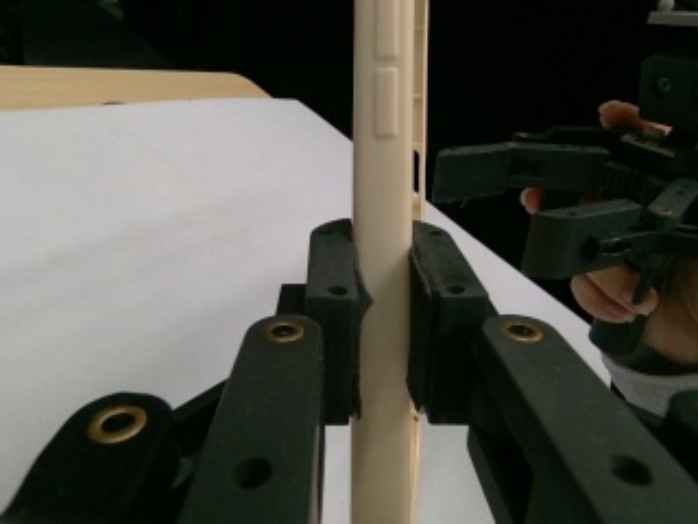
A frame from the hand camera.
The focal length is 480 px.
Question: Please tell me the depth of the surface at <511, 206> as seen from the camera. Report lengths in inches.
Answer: 27.9

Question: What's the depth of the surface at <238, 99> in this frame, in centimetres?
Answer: 54.5

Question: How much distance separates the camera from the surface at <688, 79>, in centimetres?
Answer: 20.8

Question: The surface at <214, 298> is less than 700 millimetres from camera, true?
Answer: Yes

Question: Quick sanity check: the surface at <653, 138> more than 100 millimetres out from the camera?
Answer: Yes

